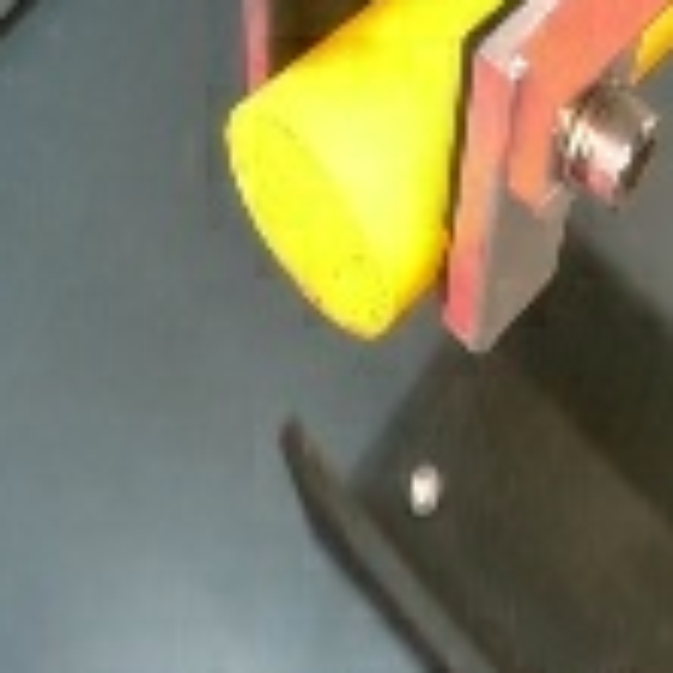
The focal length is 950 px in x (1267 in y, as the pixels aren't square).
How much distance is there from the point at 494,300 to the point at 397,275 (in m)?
0.014

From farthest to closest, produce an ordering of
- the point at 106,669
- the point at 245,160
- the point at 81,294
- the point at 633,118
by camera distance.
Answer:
1. the point at 81,294
2. the point at 106,669
3. the point at 245,160
4. the point at 633,118

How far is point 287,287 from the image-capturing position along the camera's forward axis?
344 mm

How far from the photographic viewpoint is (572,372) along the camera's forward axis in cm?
30.6

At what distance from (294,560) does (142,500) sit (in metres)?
0.056

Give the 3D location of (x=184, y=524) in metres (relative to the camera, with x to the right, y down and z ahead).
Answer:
(-0.051, 0.048, 0.320)

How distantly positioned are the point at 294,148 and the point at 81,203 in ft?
0.804

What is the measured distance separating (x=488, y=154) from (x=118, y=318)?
245 millimetres

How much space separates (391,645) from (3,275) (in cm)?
17.9

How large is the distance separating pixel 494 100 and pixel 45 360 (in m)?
0.261

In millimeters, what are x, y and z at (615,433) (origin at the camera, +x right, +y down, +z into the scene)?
(89, 23, 302)

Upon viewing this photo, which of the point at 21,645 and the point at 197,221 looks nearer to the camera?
the point at 21,645

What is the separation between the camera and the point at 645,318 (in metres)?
0.288

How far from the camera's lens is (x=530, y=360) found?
1.033 feet

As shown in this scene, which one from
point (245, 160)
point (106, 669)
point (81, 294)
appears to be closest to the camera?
point (245, 160)

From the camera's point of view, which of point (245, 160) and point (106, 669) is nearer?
point (245, 160)

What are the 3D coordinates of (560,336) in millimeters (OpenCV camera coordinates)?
(72, 0, 306)

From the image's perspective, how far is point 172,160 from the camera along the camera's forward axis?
366 millimetres

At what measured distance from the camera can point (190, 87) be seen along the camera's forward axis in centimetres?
37.6

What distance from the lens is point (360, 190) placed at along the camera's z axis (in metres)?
0.135

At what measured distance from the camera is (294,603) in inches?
12.14

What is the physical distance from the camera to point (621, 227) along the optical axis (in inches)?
13.30

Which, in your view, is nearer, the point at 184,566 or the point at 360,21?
the point at 360,21
